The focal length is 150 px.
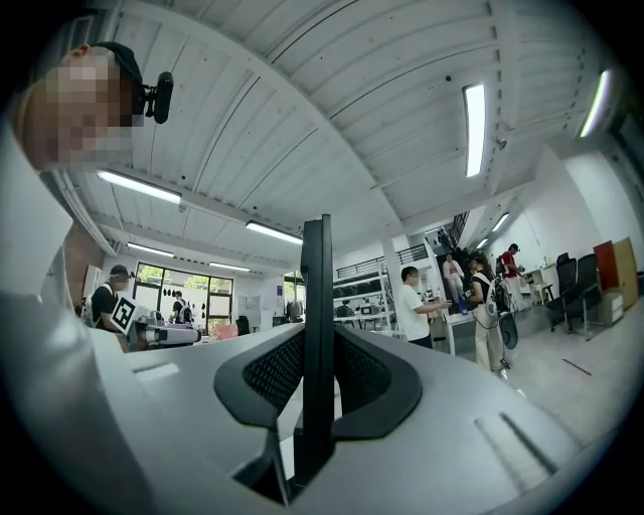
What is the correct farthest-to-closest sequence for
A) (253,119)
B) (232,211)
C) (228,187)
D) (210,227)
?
(210,227) > (232,211) > (228,187) > (253,119)

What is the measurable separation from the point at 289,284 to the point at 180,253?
4.512 metres

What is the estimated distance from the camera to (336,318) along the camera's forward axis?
318.4cm

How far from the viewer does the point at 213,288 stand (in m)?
4.934

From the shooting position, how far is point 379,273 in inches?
106.26

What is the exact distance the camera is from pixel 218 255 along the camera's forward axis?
359.1 cm

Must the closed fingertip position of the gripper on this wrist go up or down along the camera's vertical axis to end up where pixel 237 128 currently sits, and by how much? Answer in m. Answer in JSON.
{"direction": "up", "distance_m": 1.296}

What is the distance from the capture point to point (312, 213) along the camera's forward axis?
2714mm

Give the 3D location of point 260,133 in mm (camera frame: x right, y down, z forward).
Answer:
(-632, -1223, 1258)

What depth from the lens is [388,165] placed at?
1771 millimetres

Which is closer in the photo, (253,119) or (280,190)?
(253,119)

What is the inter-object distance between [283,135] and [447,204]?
3233 mm

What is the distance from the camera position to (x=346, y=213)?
110.47 inches

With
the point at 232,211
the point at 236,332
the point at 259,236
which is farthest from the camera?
the point at 236,332

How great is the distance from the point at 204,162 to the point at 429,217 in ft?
12.902

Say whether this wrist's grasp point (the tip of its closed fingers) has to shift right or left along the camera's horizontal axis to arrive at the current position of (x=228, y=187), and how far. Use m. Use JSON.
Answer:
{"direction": "left", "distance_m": 1.316}

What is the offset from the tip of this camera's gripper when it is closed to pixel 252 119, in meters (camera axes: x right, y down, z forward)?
(-0.662, -1.333, 0.994)

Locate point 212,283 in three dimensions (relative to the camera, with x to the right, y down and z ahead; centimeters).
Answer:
(-411.8, 117.1, 496.4)

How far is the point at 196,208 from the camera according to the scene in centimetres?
183.1

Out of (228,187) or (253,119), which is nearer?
(253,119)

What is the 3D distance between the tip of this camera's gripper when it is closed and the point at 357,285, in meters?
3.138

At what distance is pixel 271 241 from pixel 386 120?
10.791 feet

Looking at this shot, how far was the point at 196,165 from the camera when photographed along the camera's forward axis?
4.647 feet

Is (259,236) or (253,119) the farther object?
(259,236)

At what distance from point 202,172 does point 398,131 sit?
2420 millimetres

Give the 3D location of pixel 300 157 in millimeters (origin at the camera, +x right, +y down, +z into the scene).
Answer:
(-252, -1121, 1611)

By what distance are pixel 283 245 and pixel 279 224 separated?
3.319ft
